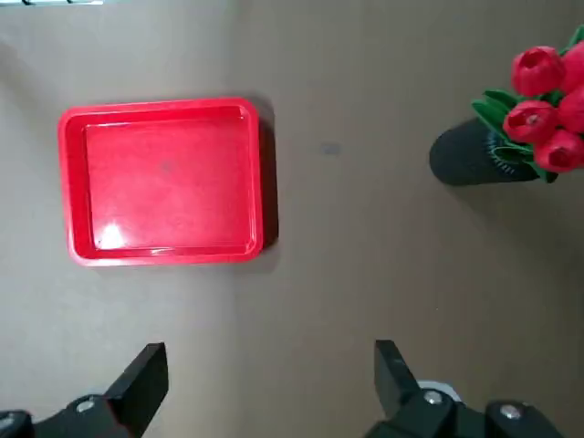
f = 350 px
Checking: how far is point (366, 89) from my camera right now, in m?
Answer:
Maybe 0.579 m.
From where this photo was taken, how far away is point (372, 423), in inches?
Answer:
About 24.3 in.
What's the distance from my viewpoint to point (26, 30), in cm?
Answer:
Roughly 59.6 cm from the viewpoint.
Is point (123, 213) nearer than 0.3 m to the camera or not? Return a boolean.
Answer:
false
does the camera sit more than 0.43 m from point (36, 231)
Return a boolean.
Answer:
true
